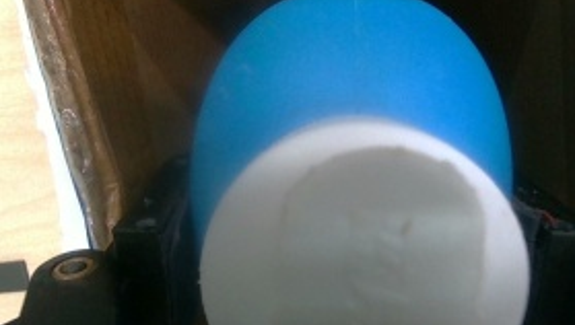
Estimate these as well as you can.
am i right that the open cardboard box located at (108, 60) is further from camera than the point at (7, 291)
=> No.
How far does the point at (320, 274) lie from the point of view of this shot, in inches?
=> 2.4 inches.
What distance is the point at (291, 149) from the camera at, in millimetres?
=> 60 millimetres.
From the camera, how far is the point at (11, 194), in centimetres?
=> 29.5 centimetres.
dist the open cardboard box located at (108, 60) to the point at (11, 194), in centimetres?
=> 27.1 centimetres.
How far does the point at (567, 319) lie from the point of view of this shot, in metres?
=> 0.074 metres.
